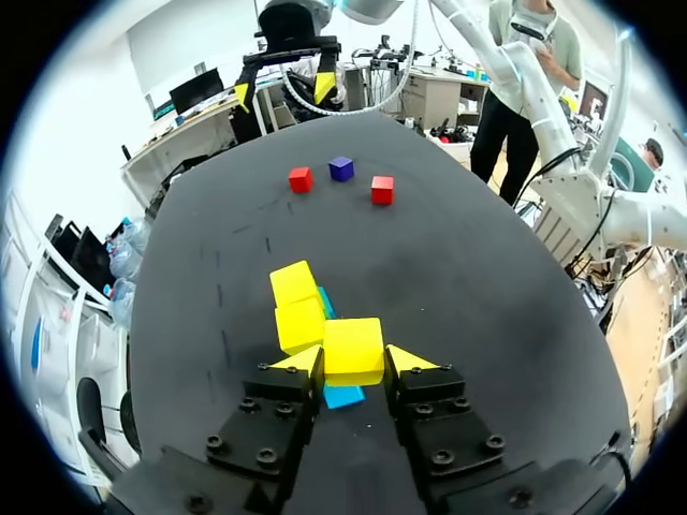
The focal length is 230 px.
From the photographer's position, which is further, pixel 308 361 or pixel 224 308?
pixel 224 308

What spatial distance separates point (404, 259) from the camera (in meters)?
0.269

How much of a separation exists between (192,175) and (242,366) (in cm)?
57.5

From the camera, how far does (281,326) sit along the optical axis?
13.9 centimetres

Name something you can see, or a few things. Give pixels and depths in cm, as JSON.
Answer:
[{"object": "blue cube", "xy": [344, 396], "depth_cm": 16.0}]

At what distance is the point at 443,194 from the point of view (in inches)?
13.19

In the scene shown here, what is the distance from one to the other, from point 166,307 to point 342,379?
1.049 ft

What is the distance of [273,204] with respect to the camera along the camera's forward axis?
354 mm

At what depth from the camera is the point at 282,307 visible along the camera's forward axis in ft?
0.483

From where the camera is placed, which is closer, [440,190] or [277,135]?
[440,190]

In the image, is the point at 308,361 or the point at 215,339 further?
the point at 215,339

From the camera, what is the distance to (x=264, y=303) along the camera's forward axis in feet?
0.818

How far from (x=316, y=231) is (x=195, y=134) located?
3101 mm

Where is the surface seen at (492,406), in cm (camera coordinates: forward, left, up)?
(15.8, -13.5, -14.1)

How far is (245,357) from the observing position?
212 millimetres

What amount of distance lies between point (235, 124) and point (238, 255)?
87.35 inches

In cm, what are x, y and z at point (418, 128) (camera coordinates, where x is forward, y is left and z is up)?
(169.8, -56.9, 119.3)

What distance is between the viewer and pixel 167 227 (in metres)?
0.367
